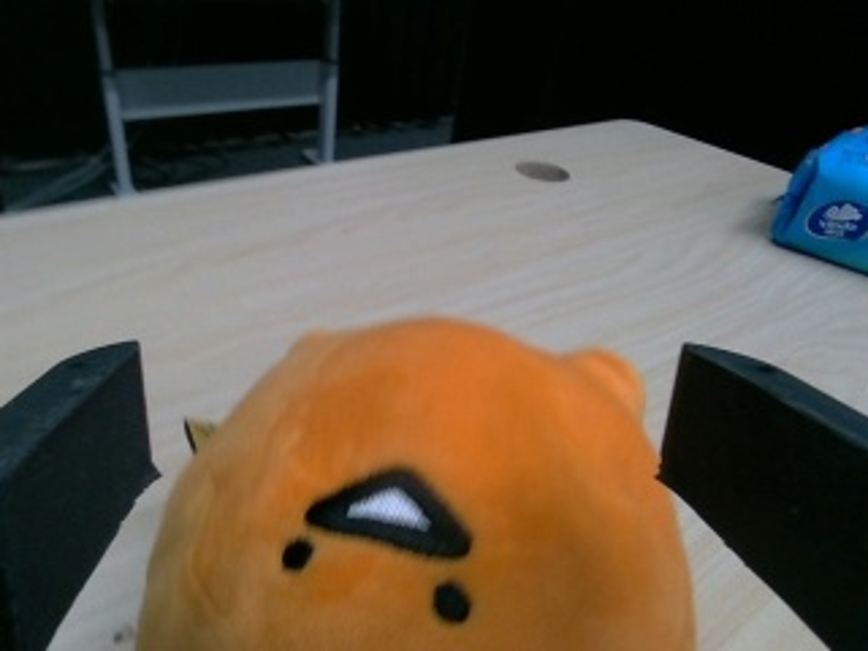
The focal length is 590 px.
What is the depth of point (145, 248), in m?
0.367
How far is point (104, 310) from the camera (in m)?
0.312
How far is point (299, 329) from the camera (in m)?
0.311
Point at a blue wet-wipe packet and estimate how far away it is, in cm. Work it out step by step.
Pixel: (850, 221)
Edges: (849, 131), (849, 267)
Apparent span = 267 - 131 = 136 px
Actual span: about 9.9 cm
Distance from the camera = focal length * actual span / apparent span = 590 * 9.9 / 136 = 42.9 cm
